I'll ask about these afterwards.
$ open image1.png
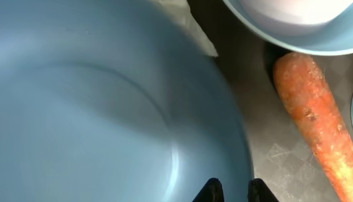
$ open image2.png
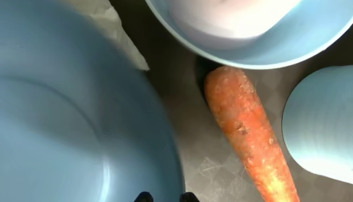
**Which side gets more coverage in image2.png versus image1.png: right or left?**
Right.

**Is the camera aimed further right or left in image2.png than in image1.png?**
Right.

